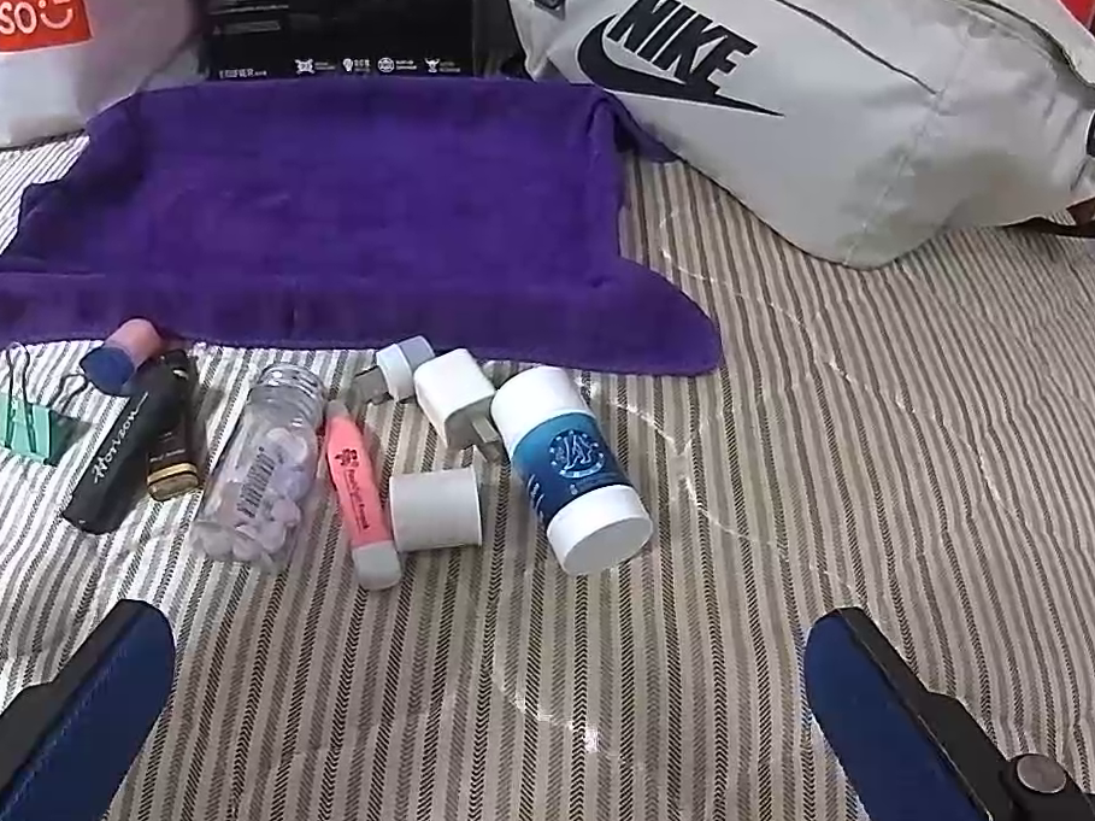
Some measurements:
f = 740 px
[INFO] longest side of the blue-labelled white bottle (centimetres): 8
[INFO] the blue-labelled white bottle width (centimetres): 3
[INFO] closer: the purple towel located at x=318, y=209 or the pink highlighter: pink highlighter
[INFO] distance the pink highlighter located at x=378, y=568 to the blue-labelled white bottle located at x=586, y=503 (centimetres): 8
